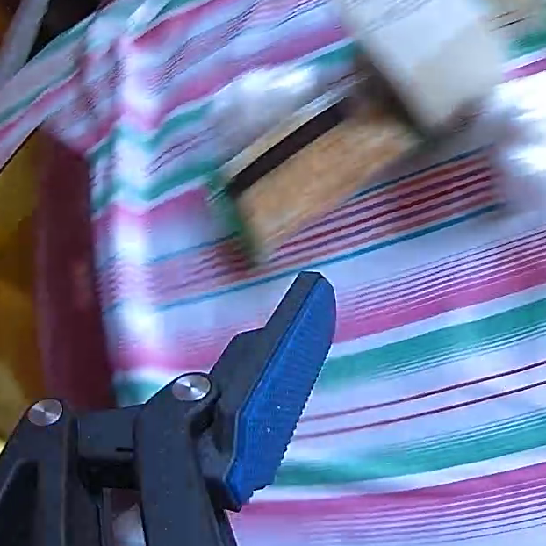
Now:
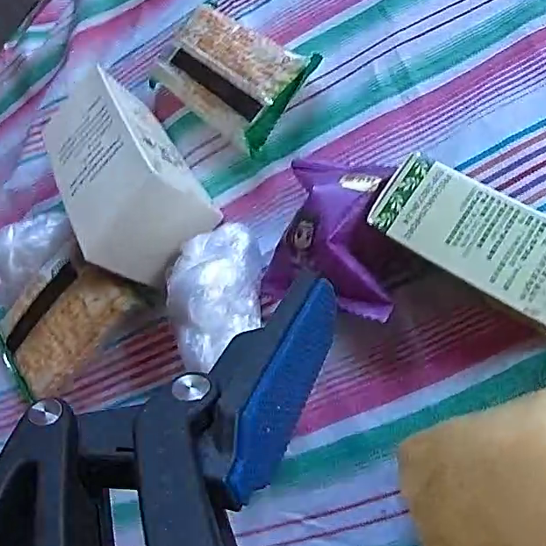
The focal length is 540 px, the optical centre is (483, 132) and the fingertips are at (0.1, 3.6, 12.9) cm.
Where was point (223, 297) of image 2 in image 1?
out of view
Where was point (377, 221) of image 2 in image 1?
out of view
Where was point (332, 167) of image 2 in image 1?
out of view
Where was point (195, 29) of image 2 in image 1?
out of view
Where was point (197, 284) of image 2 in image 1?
[522, 110]
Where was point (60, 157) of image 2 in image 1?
[354, 0]
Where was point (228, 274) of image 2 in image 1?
out of view
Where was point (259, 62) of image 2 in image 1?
out of view
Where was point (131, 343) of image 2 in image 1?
[399, 187]
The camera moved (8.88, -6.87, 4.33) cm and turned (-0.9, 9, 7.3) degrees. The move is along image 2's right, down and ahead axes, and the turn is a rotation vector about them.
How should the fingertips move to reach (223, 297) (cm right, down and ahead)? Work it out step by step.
In image 1: out of view, so can't triangulate
Estimated depth ≈ 16.9 cm
Right of the camera ≈ -9.2 cm
Down from the camera ≈ 5.8 cm
Offset = (right, down, depth) - fingertips = (-9.2, 5.8, 16.9) - (0.1, 3.6, 12.9) = (-9.3, 2.2, 4.0) cm
If I closed now, would that point be between the fingertips? no
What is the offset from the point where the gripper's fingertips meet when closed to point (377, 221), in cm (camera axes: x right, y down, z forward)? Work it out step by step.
In image 1: out of view, so can't triangulate
Estimated depth ≈ 17.4 cm
Right of the camera ≈ -3.5 cm
Down from the camera ≈ 3.0 cm
Offset = (right, down, depth) - fingertips = (-3.5, 3.0, 17.4) - (0.1, 3.6, 12.9) = (-3.6, -0.6, 4.5) cm
If I closed now, would that point be between the fingertips? no
